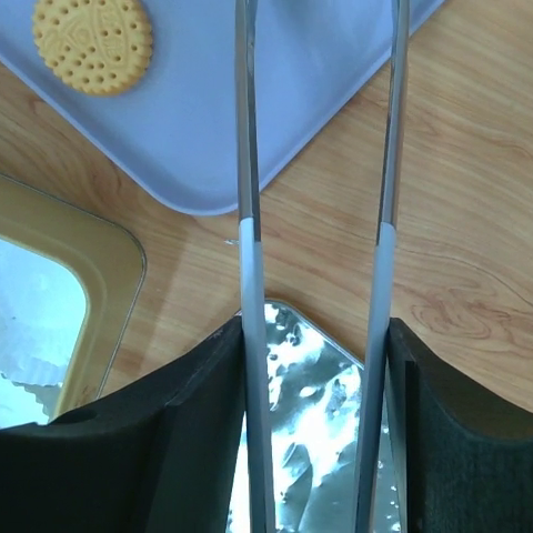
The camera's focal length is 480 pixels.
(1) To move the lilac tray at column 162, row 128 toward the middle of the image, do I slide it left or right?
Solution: right
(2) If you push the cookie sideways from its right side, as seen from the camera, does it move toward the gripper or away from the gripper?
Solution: away from the gripper
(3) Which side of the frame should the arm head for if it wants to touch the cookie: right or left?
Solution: left
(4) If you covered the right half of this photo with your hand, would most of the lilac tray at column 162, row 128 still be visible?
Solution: yes
